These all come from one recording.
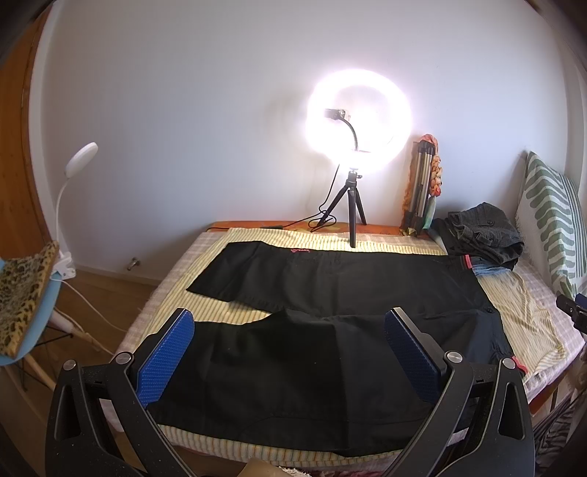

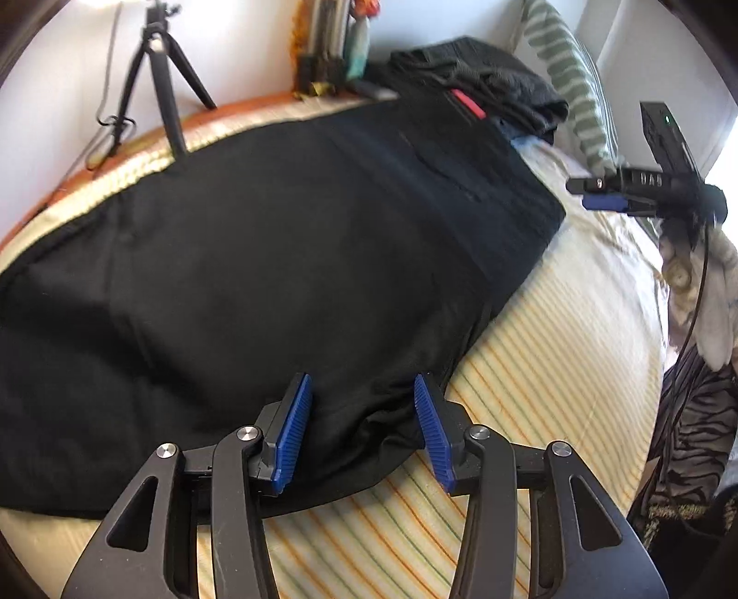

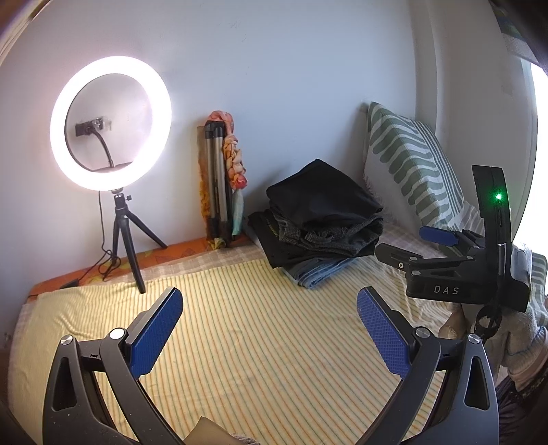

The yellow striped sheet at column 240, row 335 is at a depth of 11.6 inches.
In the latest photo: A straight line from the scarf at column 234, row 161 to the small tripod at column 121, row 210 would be 10.5 inches long.
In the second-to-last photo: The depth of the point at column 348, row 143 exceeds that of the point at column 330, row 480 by 4.8 inches.
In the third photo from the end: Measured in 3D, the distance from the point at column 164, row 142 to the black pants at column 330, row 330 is 29.7 inches.
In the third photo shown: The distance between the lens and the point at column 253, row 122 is 19.2 inches.
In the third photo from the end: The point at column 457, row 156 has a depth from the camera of 22.0 inches.
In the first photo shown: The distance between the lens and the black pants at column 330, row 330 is 11.7 inches.
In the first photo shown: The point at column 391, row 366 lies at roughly 10.3 inches from the camera.
